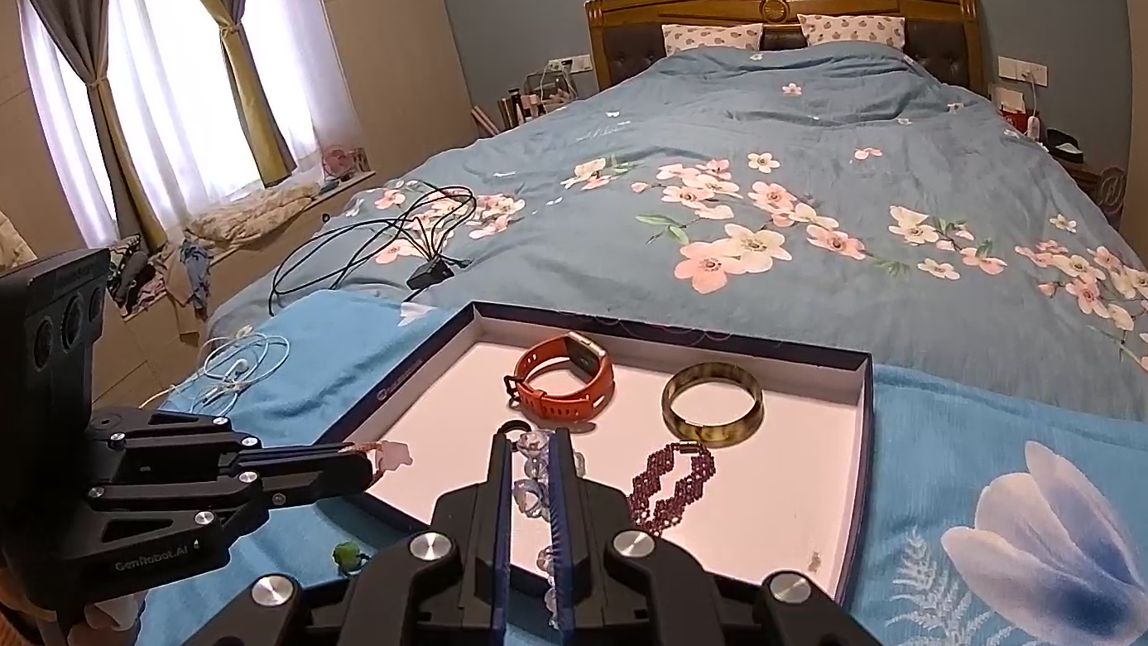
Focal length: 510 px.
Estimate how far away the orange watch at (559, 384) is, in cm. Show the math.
True size ≈ 6.1 cm
Opposite edges: (535, 415), (594, 342)
Apparent size = √((594 − 535)² + (415 − 342)²) = 94 px
Depth = focal length × true size / apparent size = 510 × 6.1 / 94 = 33.1 cm
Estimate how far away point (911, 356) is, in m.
0.360
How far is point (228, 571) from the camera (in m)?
0.250
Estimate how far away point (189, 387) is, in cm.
45.7
